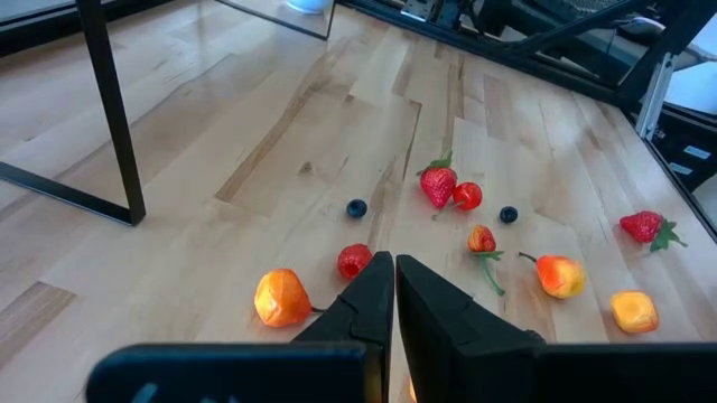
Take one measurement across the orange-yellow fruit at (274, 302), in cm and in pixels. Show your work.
Actual size ≈ 2.8 cm
Edges: (256, 311), (303, 288)
Apparent size = √((303 − 256)² + (311 − 288)²) = 52 px
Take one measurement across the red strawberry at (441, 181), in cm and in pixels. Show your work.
Actual size ≈ 3.2 cm
Edges: (424, 192), (455, 174)
Apparent size = √((455 − 424)² + (192 − 174)²) = 36 px
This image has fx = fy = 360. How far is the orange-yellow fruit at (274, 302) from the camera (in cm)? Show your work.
Depth = focal length × actual size ÷ apparent size = 360 × 2.8 ÷ 52 = 19.4 cm
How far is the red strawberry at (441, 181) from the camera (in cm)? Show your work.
Depth = focal length × actual size ÷ apparent size = 360 × 3.2 ÷ 36 = 32.0 cm
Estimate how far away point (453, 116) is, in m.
0.45
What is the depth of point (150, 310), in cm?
19.7
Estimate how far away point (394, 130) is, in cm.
38.7
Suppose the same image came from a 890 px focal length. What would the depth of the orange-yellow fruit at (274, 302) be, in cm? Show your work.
Depth = focal length × actual size ÷ apparent size = 890 × 2.8 ÷ 52 = 47.9 cm
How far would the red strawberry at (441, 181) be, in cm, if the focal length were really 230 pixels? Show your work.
Depth = focal length × actual size ÷ apparent size = 230 × 3.2 ÷ 36 = 20.4 cm
